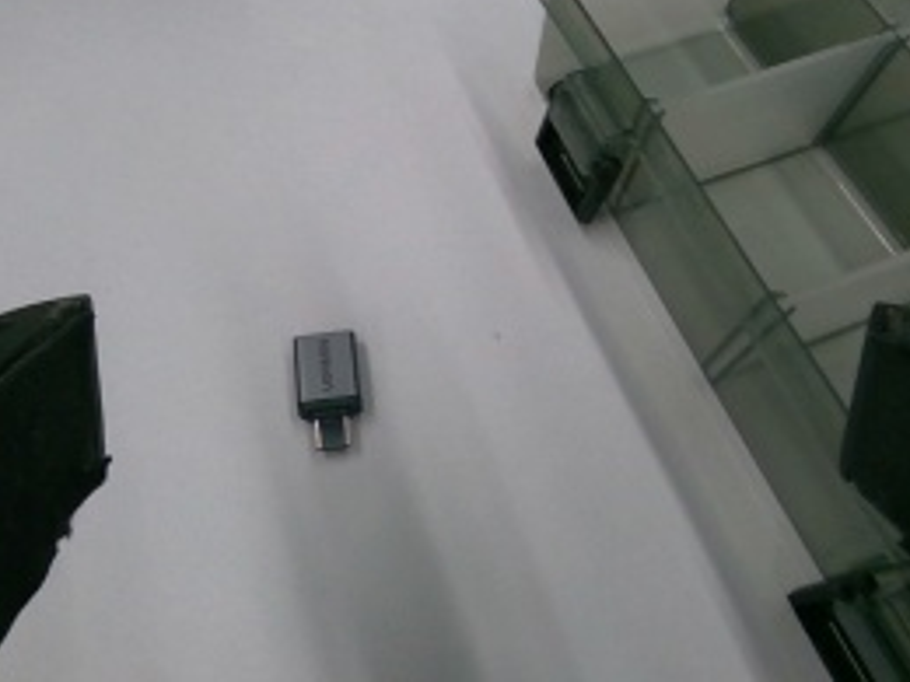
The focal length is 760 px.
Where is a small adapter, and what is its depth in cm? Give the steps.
Pixel: (327, 354)
Endpoints: (324, 333), (334, 448)
Size in pixels = sqrt((334 - 324)**2 + (448 - 333)**2) = 115 px
Real size ~ 2.6 cm
Distance = focal length * real size / size in pixels = 760 * 2.6 / 115 = 17.2 cm
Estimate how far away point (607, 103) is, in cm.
16.9
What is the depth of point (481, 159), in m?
0.208
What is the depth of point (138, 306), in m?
0.189
